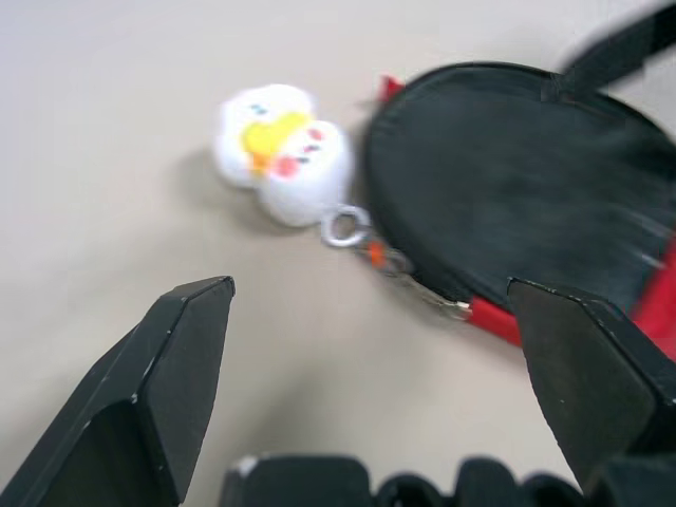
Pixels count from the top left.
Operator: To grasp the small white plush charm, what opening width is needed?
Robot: roughly 1.8 inches
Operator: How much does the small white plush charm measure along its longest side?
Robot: It's about 2.7 inches long.
